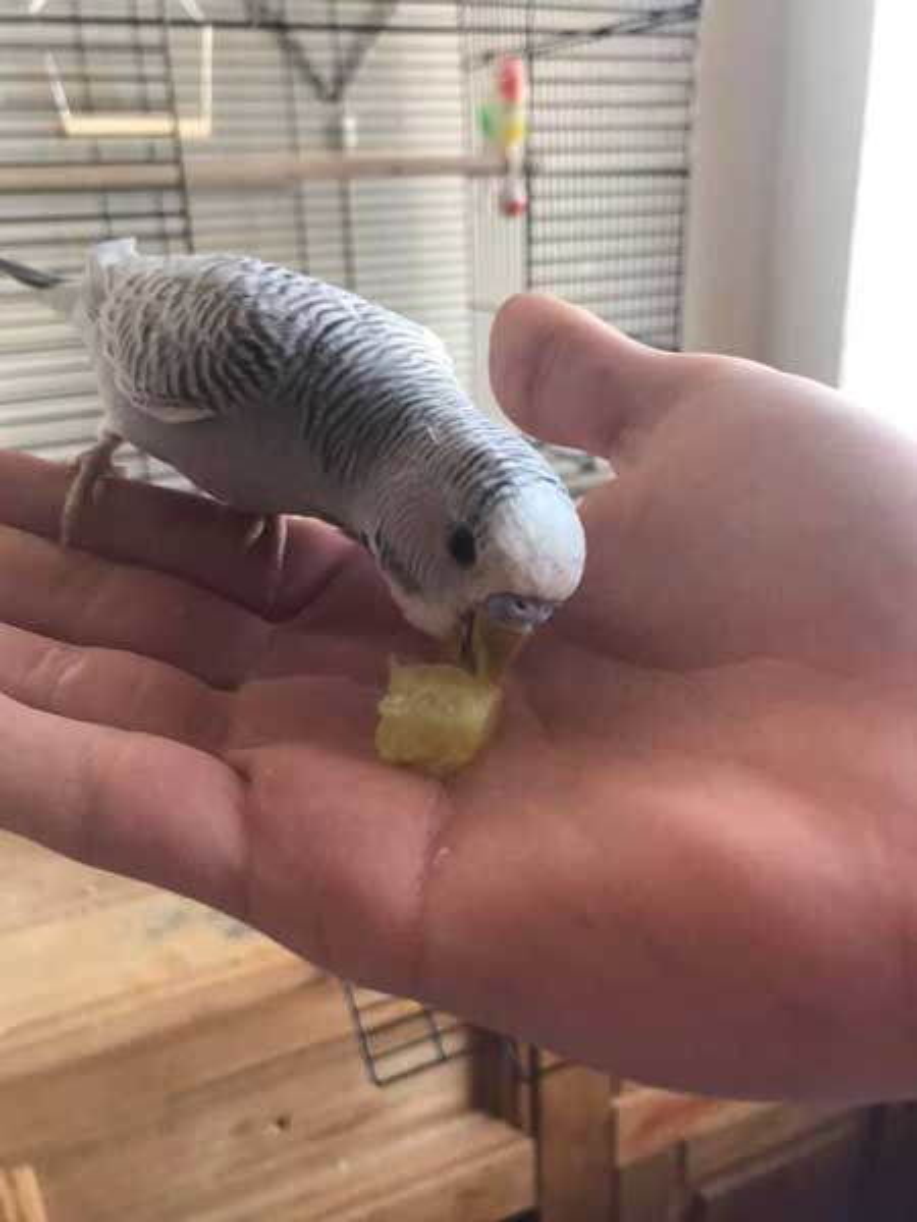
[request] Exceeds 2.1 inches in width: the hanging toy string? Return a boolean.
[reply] false
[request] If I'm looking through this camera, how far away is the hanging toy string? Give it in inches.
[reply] approximately 36 inches
